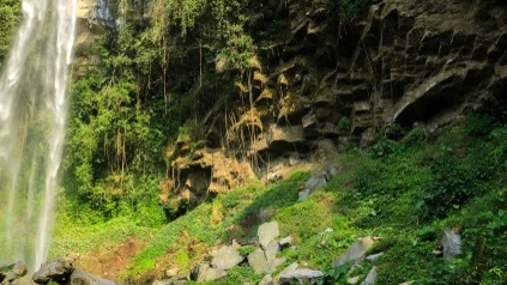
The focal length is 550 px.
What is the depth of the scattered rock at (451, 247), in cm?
623.4
